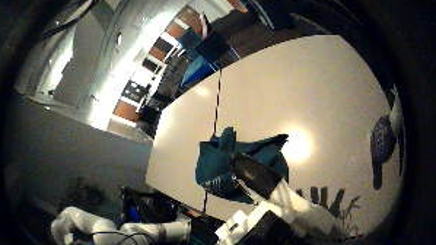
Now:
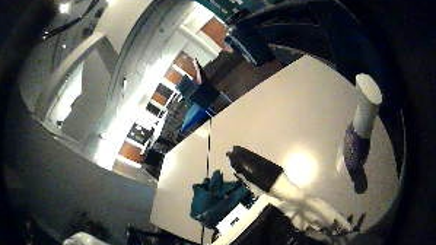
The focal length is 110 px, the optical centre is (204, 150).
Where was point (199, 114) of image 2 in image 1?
[201, 69]
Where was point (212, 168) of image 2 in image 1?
[221, 124]
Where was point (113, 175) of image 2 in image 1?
[107, 136]
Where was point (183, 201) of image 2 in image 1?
[183, 162]
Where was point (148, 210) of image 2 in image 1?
[144, 170]
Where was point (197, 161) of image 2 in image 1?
[199, 116]
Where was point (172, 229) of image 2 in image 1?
[171, 193]
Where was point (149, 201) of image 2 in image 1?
[145, 161]
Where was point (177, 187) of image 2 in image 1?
[176, 143]
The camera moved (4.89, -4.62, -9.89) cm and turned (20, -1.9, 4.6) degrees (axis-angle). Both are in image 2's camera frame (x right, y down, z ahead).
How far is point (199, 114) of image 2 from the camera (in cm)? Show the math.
Match in image 1: (201, 69)
Lens distortion: too large to triangulate
Depth ≈ 198.5 cm
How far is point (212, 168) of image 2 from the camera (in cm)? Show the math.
Match in image 1: (221, 124)
Lens distortion: small
Without the rotation = (221, 124) rotated by (-20, 1.9, -4.6) degrees = (224, 161)
Disparity in x = 224 - 212 = 12 px
Pixels from centre = 224 - 204 = 20 px
Depth = (focal length × move right - pixels from centre × move ahead) / disparity = (110 × 4.89 - 20 × (-9.89)) / 12 = (537.9 - (-197.8)) / 12 = 735.7 / 12 = 61.3 cm
